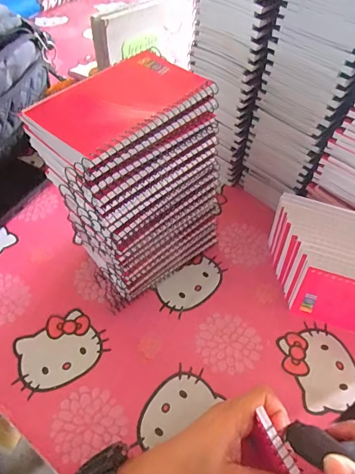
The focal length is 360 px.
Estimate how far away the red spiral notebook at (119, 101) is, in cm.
29.0
